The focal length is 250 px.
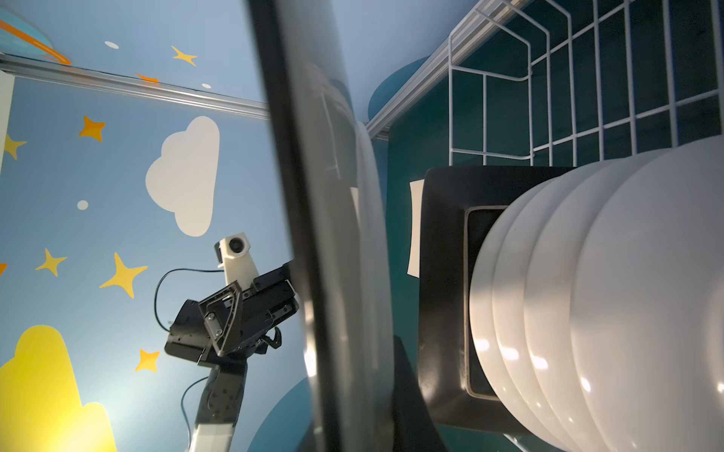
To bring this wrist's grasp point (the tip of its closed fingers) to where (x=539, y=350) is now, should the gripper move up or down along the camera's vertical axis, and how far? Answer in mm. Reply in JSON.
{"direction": "down", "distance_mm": 31}

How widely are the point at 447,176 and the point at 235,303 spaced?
29.9 cm

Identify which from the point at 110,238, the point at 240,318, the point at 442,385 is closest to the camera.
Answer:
the point at 442,385

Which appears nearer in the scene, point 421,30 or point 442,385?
point 442,385

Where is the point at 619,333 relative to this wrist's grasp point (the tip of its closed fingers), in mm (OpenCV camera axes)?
(126, 8, 30)

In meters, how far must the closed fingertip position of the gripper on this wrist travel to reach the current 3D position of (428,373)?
0.15

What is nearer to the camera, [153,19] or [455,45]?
[455,45]

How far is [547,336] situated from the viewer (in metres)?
0.15

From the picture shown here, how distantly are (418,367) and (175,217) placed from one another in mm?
741

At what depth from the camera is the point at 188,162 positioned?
0.71 m

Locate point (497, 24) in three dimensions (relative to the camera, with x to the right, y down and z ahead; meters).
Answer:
(0.174, -0.222, 0.330)

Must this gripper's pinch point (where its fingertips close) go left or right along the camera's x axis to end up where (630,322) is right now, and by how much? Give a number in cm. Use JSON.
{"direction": "right", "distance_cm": 13.0}

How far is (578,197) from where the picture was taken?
15.8cm

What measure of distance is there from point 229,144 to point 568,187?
0.80 m

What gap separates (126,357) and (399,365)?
0.89 metres

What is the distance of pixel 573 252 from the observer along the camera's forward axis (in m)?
0.14

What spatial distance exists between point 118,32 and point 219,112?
260 millimetres

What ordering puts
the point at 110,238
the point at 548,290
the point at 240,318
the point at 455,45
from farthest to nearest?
the point at 110,238 > the point at 455,45 > the point at 240,318 > the point at 548,290

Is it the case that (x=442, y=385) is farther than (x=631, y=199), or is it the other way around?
(x=442, y=385)

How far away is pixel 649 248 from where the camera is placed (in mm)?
125

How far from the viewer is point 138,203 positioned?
66.7 centimetres

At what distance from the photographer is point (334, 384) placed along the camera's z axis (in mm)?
56

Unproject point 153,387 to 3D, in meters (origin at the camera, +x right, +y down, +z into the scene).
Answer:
(-0.543, 0.439, 0.654)

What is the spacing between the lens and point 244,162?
75.5 centimetres

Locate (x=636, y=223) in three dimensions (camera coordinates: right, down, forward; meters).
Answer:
(0.140, 0.009, 0.130)

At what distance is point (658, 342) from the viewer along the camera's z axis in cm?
11.8

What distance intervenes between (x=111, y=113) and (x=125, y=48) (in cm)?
21.0
